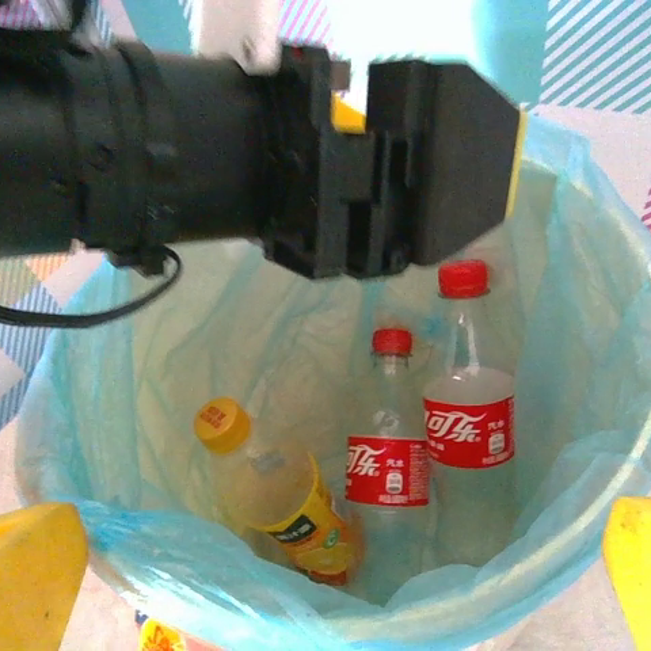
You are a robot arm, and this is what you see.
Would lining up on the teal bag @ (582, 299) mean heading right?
Yes.
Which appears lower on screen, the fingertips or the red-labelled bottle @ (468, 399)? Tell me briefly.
In the photo, the fingertips appear lower than the red-labelled bottle @ (468, 399).
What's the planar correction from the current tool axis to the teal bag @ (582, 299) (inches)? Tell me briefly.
Go 4.4 in right and 0.9 in down.
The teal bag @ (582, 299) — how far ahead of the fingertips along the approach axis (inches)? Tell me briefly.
About 6.2 in along the axis.
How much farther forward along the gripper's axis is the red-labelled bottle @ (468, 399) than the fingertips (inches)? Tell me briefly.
I'd say 8.4 in.
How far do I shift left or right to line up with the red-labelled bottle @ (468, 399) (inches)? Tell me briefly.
3.2 in right, more or less.
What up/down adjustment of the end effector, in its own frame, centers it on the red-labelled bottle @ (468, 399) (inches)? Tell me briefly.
Go 4.6 in down.
